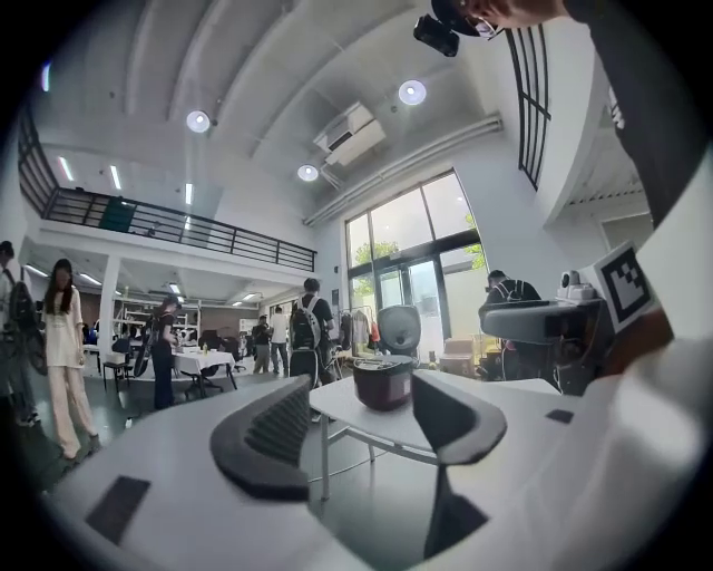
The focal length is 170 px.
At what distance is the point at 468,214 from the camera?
3.016 metres

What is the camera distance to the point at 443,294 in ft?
10.636

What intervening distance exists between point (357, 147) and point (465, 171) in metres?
2.525

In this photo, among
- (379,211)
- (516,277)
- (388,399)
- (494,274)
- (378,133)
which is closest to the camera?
(388,399)

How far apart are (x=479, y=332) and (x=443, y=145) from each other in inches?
159.23

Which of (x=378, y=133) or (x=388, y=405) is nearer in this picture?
(x=388, y=405)

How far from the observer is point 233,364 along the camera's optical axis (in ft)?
6.882

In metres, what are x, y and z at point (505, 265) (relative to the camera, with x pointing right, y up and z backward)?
(2.480, 0.400, -2.342)

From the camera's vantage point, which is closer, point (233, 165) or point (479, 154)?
point (479, 154)

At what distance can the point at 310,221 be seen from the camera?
535.3 centimetres

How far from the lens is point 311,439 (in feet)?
4.324

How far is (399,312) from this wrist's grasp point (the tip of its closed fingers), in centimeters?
84.3

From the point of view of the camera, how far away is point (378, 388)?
22.62 inches

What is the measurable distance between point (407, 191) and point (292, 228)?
3613mm

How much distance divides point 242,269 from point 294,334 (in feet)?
9.404

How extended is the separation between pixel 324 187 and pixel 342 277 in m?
3.295

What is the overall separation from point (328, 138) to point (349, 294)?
3.951m

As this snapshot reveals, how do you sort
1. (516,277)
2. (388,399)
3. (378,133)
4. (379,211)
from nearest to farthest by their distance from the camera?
(388,399)
(516,277)
(378,133)
(379,211)

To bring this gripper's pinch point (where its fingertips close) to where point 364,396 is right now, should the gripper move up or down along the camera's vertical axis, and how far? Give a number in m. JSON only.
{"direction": "down", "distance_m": 0.372}

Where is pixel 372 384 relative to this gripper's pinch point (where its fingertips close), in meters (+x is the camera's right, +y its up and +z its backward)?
(0.038, -0.304, -0.473)

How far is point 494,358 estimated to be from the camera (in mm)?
2033

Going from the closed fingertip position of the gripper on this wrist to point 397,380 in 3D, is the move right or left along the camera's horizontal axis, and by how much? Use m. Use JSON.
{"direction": "right", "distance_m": 0.132}

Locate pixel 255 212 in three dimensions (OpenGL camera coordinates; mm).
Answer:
(-2965, 2182, -4074)

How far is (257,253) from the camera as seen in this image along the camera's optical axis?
3.938m

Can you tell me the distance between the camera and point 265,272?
3.932 m

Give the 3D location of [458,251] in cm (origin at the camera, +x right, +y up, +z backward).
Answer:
(202.9, 78.4, -315.0)
